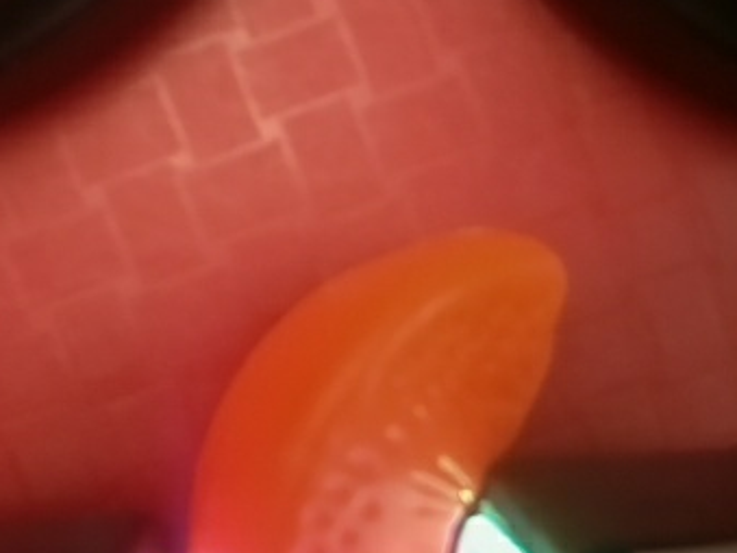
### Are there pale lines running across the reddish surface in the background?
Yes, pale lines form a tile-like pattern on it.

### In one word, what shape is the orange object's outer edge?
Curved

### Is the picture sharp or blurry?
The picture is blurry.

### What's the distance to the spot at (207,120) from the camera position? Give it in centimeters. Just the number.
6

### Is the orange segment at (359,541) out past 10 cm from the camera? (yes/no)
No

